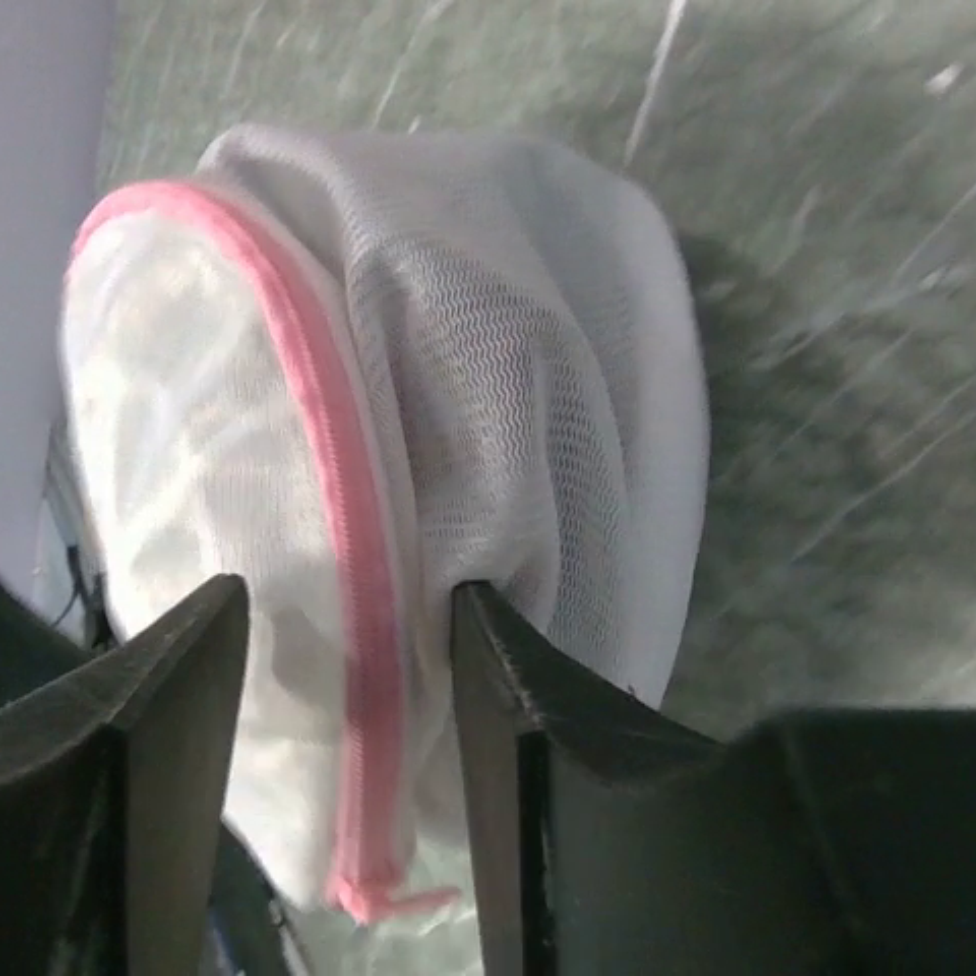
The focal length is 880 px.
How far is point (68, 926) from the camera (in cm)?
6.3
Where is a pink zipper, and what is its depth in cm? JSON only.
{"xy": [364, 879], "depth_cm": 14.3}
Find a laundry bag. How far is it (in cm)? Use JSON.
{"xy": [389, 417], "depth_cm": 13.3}
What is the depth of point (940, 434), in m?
0.158
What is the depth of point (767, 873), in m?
0.031
